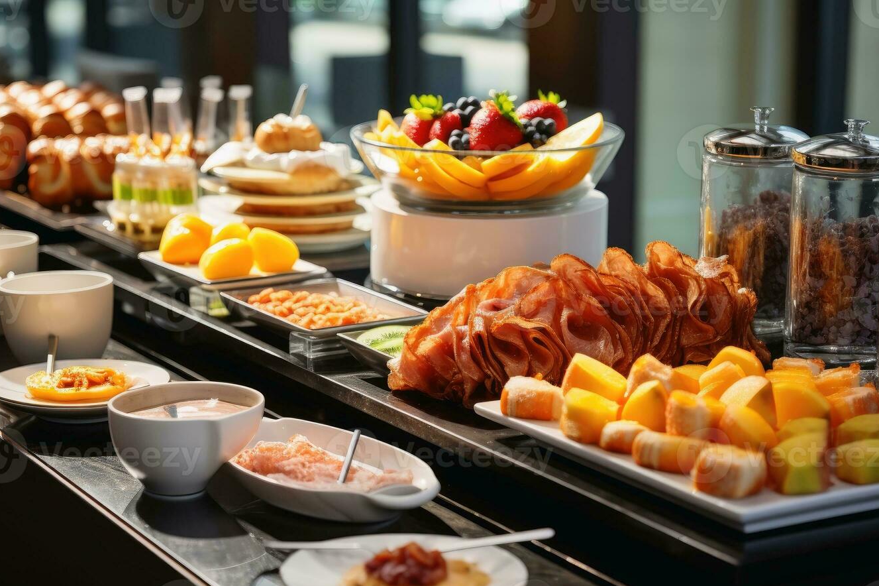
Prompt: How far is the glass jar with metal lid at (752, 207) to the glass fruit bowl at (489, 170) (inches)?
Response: It comes to 9.8 inches.

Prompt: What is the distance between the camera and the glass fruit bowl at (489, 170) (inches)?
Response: Depth: 65.9 inches.

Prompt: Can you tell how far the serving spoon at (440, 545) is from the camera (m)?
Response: 1.221 metres or so.

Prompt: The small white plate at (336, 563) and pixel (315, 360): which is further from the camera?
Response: My answer is pixel (315, 360).

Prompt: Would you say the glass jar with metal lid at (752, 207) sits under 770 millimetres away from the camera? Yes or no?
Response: No.

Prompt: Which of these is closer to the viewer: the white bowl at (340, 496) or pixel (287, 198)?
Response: That would be the white bowl at (340, 496).

